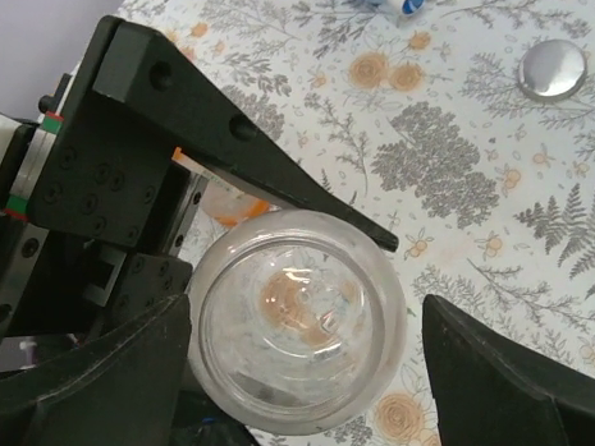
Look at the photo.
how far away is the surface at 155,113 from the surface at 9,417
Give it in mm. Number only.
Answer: 96
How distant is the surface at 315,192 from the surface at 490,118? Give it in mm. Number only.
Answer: 314
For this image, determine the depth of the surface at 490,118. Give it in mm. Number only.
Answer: 437
